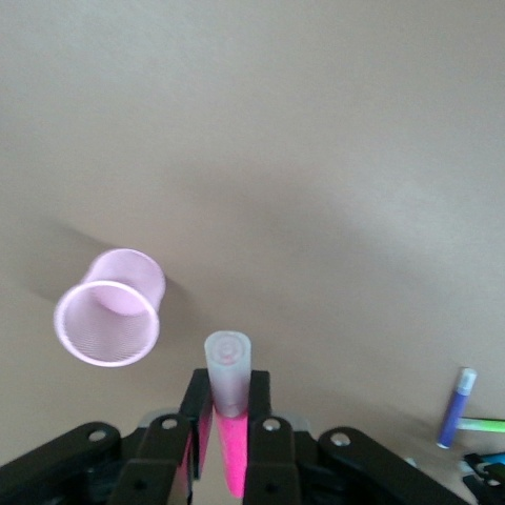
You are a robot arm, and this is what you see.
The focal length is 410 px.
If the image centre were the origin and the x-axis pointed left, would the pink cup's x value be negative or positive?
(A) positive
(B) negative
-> A
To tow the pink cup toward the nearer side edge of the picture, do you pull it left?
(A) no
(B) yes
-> B
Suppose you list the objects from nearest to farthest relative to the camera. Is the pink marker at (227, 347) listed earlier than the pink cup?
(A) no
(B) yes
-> B
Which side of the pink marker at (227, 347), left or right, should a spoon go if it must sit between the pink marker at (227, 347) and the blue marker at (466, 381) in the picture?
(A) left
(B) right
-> B
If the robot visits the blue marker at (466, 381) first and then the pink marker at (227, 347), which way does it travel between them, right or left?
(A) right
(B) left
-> B
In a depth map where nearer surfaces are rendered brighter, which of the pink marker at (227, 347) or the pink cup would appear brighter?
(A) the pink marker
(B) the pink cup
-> A
